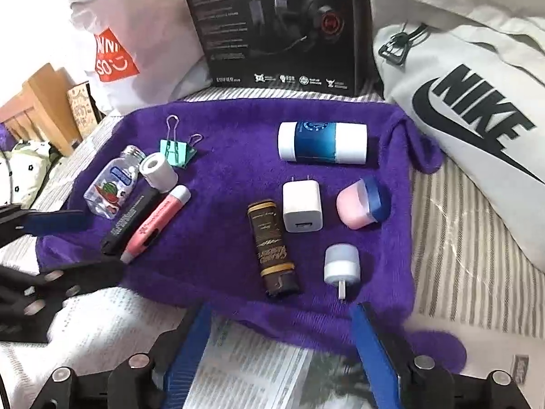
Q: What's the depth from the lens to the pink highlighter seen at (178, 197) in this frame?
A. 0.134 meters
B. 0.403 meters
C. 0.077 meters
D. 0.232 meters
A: D
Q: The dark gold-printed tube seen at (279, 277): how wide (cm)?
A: 2.0 centimeters.
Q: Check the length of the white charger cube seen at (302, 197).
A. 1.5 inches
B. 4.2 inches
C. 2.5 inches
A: A
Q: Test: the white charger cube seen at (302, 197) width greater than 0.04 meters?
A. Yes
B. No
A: B
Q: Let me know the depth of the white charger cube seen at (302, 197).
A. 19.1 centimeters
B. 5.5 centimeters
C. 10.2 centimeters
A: A
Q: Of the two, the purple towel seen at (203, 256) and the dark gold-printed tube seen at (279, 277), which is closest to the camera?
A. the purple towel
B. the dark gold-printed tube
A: B
